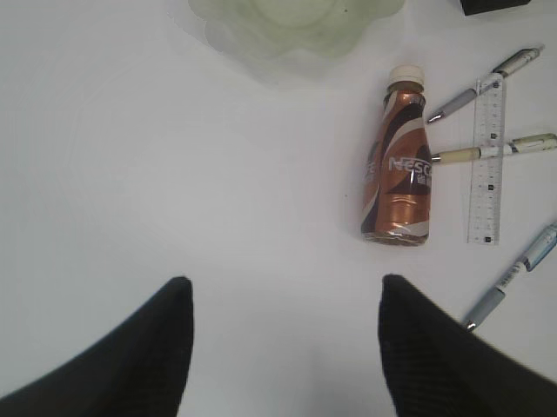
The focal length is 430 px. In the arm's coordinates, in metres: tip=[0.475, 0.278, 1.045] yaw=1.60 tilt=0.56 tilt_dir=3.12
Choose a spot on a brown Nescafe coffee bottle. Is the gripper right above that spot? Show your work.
Brown Nescafe coffee bottle: pixel (397, 195)
Spot straight below the gripper: (273, 286)
Error right in the picture: about 0.101 m
Error up in the picture: about 0.076 m
Picture right, in the arm's axes = (cos(yaw), sin(yaw)) = (cos(1.60), sin(1.60)) = (-0.029, 1.000)
Picture up, in the arm's axes = (-sin(yaw), cos(yaw)) = (-1.000, -0.029)
Move = error right * picture right + error up * picture up = 0.101 * (-0.029, 1.000) + 0.076 * (-1.000, -0.029) = (-0.079, 0.099) m
Goal = tip + move = (0.475, 0.278) + (-0.079, 0.099) = (0.396, 0.377) m
Length of the move = sqrt((-0.079)^2 + 0.099^2) = 0.127 m
Lined up (within 0.02 m)? 0.127 >= 0.02, so no
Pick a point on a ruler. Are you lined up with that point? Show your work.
Ruler: pixel (484, 215)
Spot straight below the gripper: (273, 286)
Error right in the picture: about 0.199 m
Error up in the picture: about 0.068 m
Picture right, in the arm's axes = (cos(yaw), sin(yaw)) = (cos(1.60), sin(1.60)) = (-0.029, 1.000)
Picture up, in the arm's axes = (-sin(yaw), cos(yaw)) = (-1.000, -0.029)
Move = error right * picture right + error up * picture up = 0.199 * (-0.029, 1.000) + 0.068 * (-1.000, -0.029) = (-0.074, 0.197) m
Goal = tip + move = (0.475, 0.278) + (-0.074, 0.197) = (0.401, 0.475) m
Length of the move = sqrt((-0.074)^2 + 0.197^2) = 0.210 m
Lined up (within 0.02 m)? 0.210 >= 0.02, so no
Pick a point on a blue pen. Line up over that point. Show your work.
Blue pen: pixel (473, 319)
Spot straight below the gripper: (273, 286)
Error right in the picture: about 0.178 m
Error up in the picture: about -0.026 m
Picture right, in the arm's axes = (cos(yaw), sin(yaw)) = (cos(1.60), sin(1.60)) = (-0.029, 1.000)
Picture up, in the arm's axes = (-sin(yaw), cos(yaw)) = (-1.000, -0.029)
Move = error right * picture right + error up * picture up = 0.178 * (-0.029, 1.000) + (-0.026) * (-1.000, -0.029) = (0.021, 0.179) m
Goal = tip + move = (0.475, 0.278) + (0.021, 0.179) = (0.496, 0.457) m
Length of the move = sqrt(0.021^2 + 0.179^2) = 0.180 m
Already lined up (within 0.02 m)? 0.180 >= 0.02, so no
